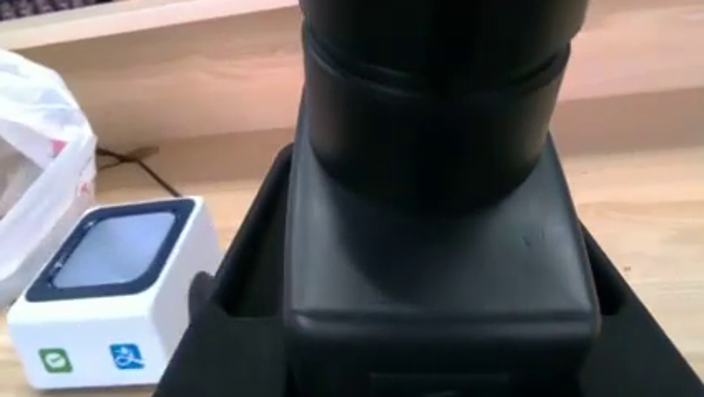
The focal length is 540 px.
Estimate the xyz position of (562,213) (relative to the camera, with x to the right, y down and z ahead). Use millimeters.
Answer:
(30, 2, 78)

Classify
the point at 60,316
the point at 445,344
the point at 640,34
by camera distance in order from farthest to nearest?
1. the point at 640,34
2. the point at 60,316
3. the point at 445,344

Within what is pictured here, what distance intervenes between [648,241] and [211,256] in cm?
29.4

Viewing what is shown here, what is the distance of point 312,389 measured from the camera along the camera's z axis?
0.073 metres

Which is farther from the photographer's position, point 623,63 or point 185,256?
point 623,63

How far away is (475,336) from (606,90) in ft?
1.859

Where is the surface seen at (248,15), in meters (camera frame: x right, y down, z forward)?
(-0.115, -0.203, 0.604)

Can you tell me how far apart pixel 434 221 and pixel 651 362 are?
0.113ft

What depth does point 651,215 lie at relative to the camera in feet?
1.265

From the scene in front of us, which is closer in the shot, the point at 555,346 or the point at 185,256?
the point at 555,346

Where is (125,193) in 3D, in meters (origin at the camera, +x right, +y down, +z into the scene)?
(-0.238, -0.005, 0.580)

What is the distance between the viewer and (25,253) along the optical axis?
43.4cm

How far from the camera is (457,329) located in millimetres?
67

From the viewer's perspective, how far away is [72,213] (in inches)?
18.48

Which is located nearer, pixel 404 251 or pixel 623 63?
pixel 404 251

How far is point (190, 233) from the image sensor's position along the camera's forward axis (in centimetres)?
35.5

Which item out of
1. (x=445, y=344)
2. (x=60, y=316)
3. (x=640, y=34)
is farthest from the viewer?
(x=640, y=34)

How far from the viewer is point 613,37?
20.91 inches

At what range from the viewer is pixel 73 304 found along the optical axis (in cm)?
31.7

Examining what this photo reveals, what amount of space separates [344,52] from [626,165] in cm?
44.2

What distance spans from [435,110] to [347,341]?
0.030 metres

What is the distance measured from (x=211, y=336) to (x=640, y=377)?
5.8cm

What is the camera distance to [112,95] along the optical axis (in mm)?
692
